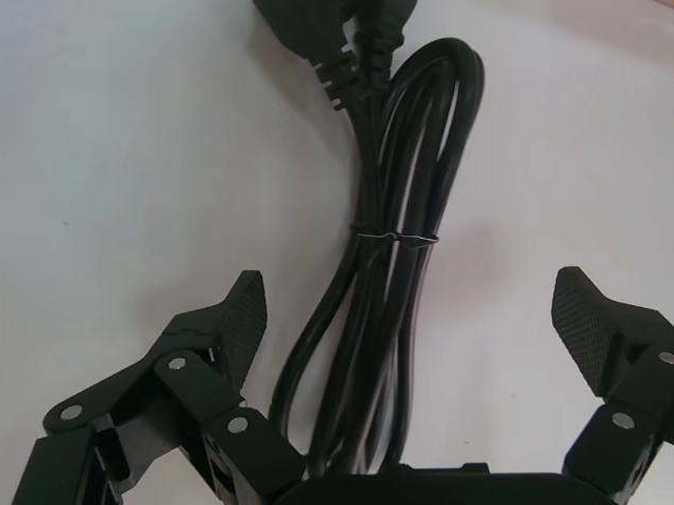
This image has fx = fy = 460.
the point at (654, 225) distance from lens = 9.3 in
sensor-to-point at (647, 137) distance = 9.2 in
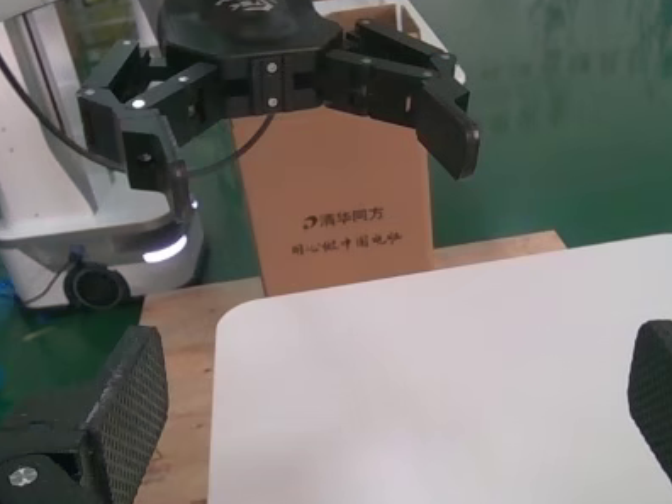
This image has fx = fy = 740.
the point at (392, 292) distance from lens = 32.2 in
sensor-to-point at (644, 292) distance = 30.8 in
